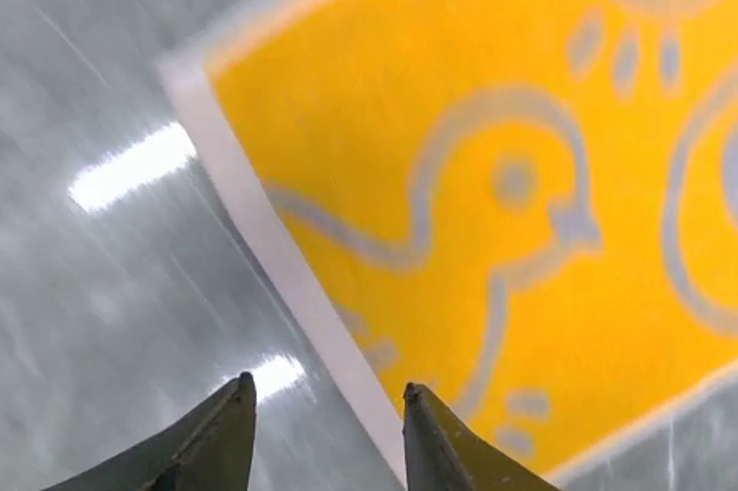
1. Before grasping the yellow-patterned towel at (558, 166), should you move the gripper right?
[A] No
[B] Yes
B
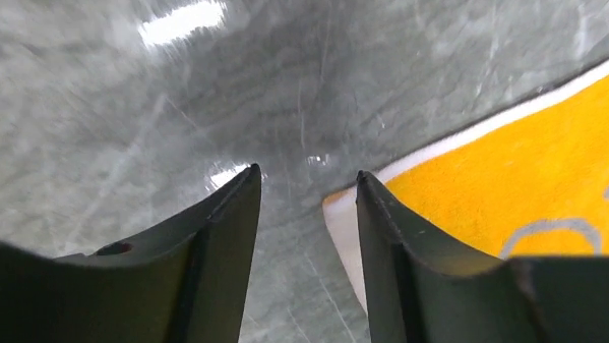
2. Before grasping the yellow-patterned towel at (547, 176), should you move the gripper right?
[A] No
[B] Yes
B
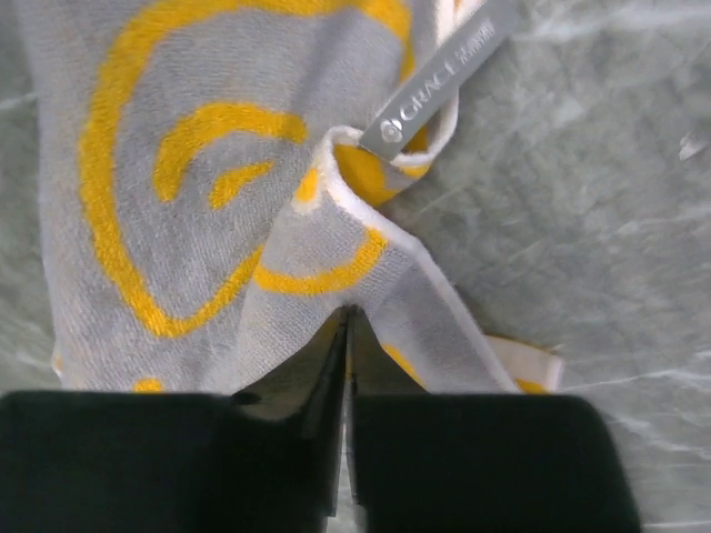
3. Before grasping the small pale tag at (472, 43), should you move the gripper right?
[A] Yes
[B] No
A
